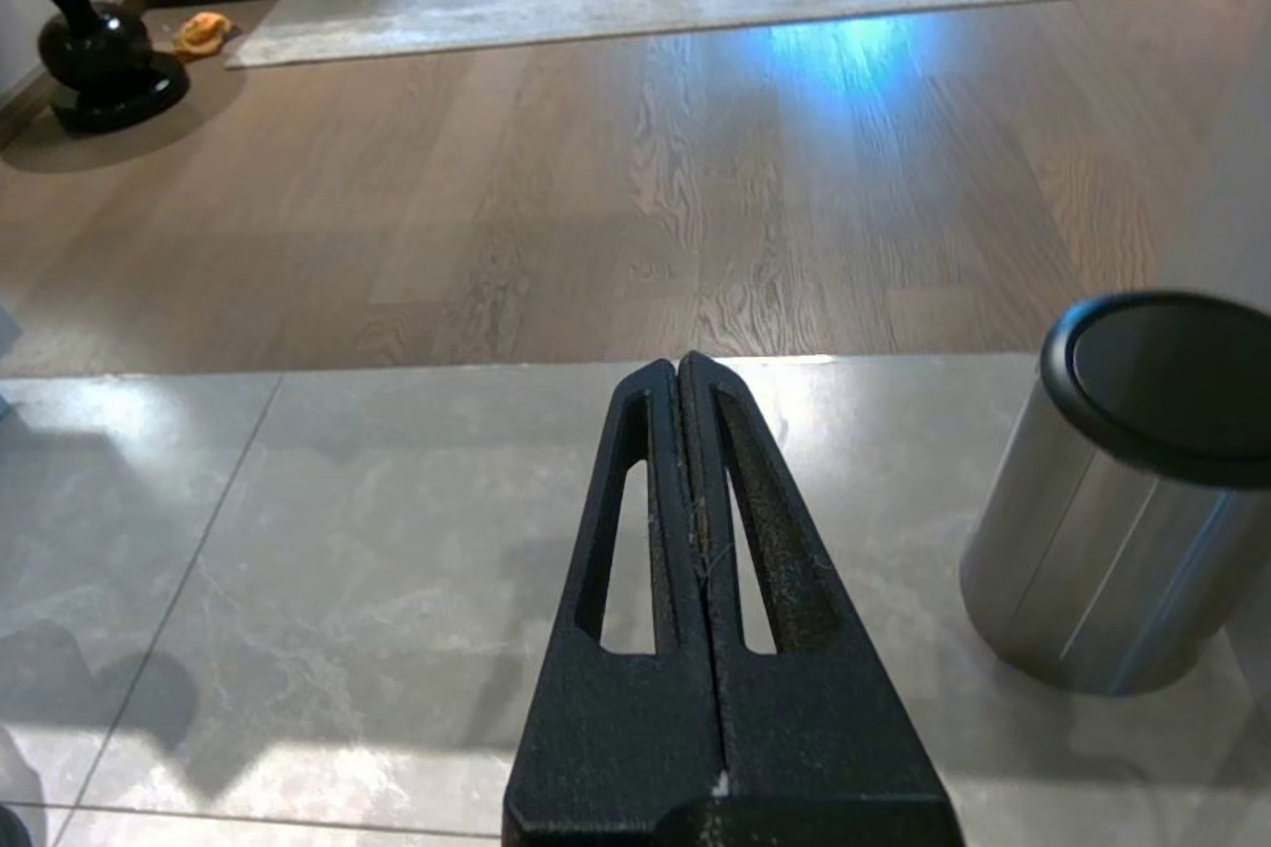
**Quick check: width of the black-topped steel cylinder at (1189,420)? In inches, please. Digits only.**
8.9

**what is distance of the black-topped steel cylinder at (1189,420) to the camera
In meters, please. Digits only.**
0.600

